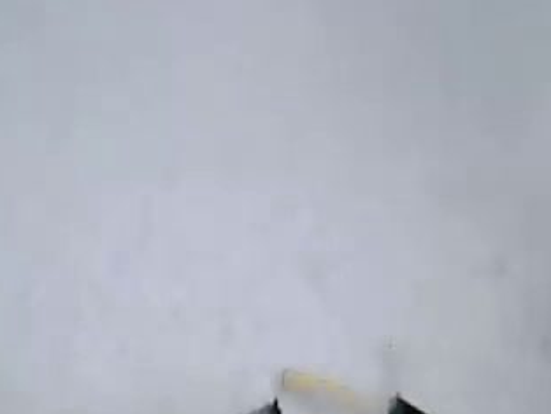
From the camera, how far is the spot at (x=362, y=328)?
Roughly 22.5cm.
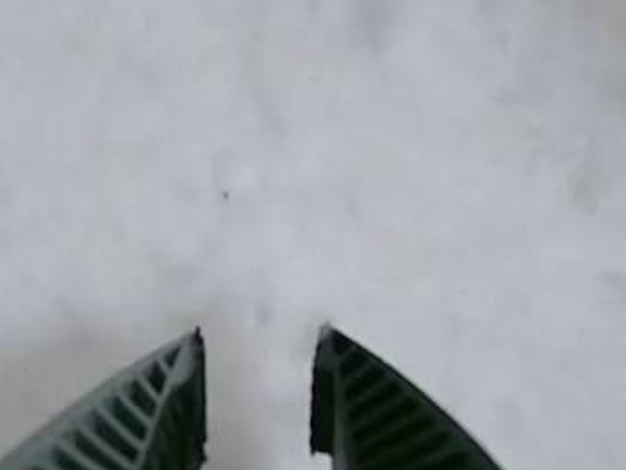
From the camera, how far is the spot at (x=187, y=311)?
Roughly 15.3cm.
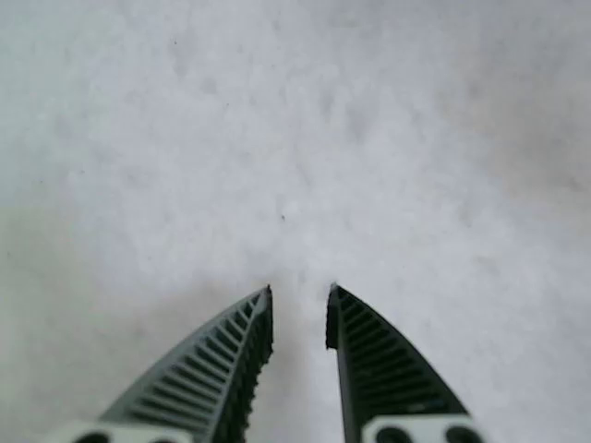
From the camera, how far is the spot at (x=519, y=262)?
Roughly 14.8cm.
